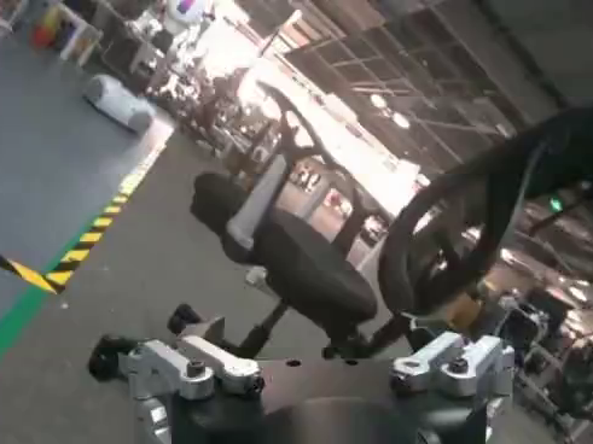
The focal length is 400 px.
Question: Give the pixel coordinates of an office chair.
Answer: (292, 261)

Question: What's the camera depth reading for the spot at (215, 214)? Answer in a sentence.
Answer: The range from the camera to the spot at (215, 214) is 85.9 cm.

